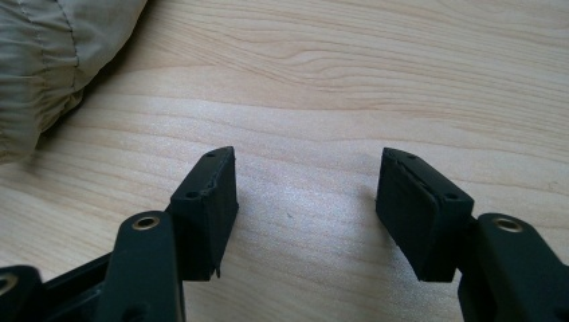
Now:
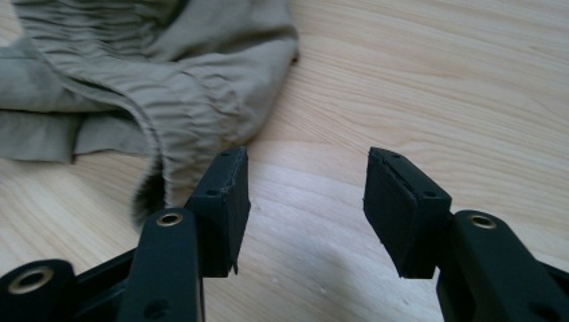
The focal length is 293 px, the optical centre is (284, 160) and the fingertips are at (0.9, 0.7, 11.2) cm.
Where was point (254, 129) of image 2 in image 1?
[104, 51]
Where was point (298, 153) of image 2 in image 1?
[174, 79]
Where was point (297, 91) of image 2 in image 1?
[174, 14]
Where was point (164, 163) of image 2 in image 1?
out of view
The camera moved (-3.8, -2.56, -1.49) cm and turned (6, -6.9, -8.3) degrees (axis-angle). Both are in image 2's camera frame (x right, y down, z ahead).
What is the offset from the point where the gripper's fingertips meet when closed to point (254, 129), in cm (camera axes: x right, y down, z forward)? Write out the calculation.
Match in image 1: (104, 51)
Lens distortion: small
With the camera's turn undone = (104, 51) rotated by (-6, 6.9, 8.3) degrees = (168, 70)
Shift in x = 168 - 254 = -86 px
Pixels from centre = 168 - 284 = -116 px
Depth = (focal length × move right - pixels from centre × move ahead) / shift = (293 × (-3.8) - (-116) × (-1.49)) / (-86) = (-1113.4 - 172.84) / (-86) = -1286.24 / (-86) = 15.0 cm
Right of the camera = (x - centre x) × depth / focal length = (254 - 284) × 15.0 / 293 = -1.5 cm
Down from the camera = (y - centre y) × depth / focal length = (129 - 160) × 15.0 / 293 = -1.6 cm
Offset = (right, down, depth) - fingertips = (-1.5, -1.6, 15.0) - (0.9, 0.7, 11.2) = (-2.4, -2.3, 3.8) cm
Would the fingertips close on that exact spot? no
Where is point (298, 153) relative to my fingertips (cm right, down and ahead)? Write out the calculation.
Match in image 1: (174, 79)
Lens distortion: small
With the camera's turn undone = (174, 79) rotated by (-6, 6.9, 8.3) degrees = (225, 102)
Shift in x = 225 - 298 = -73 px
Pixels from centre = 225 - 284 = -59 px
Depth = (focal length × move right - pixels from centre × move ahead) / shift = (293 × (-3.8) - (-59) × (-1.49)) / (-73) = (-1113.4 - 87.91) / (-73) = -1201.31 / (-73) = 16.5 cm
Right of the camera = (x - centre x) × depth / focal length = (298 - 284) × 16.5 / 293 = 0.8 cm
Down from the camera = (y - centre y) × depth / focal length = (153 - 160) × 16.5 / 293 = -0.4 cm
Offset = (right, down, depth) - fingertips = (0.8, -0.4, 16.5) - (0.9, 0.7, 11.2) = (-0.1, -1.1, 5.3) cm
Would the fingertips close on that exact spot? no
